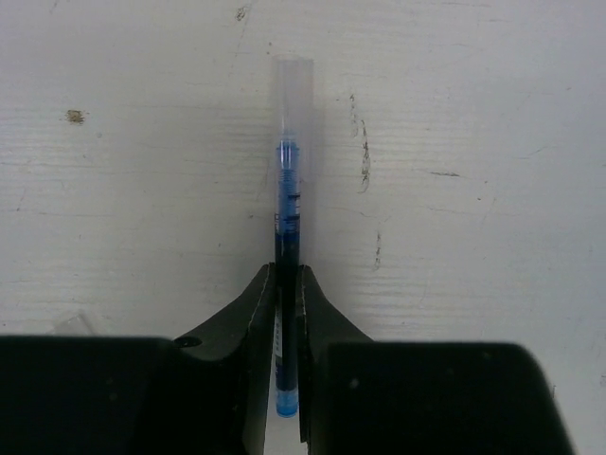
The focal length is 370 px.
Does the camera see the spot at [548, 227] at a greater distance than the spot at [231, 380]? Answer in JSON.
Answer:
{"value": true}
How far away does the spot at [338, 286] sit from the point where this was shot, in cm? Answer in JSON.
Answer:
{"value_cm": 15.2}
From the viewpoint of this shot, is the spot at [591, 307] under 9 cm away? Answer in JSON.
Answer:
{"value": false}
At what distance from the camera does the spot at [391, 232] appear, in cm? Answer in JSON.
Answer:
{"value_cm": 14.8}
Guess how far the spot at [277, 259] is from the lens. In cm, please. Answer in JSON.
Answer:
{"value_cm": 14.5}
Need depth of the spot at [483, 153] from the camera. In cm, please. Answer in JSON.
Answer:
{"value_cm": 14.2}
